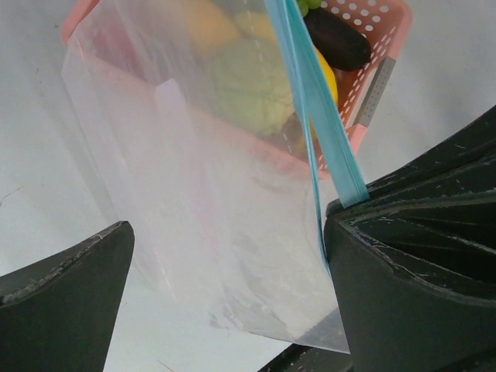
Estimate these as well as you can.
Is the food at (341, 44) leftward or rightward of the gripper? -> right
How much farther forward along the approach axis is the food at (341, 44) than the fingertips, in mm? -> 274 mm
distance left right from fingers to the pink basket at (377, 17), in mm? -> 162 mm to the right
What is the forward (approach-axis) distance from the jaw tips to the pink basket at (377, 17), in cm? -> 29.1 cm
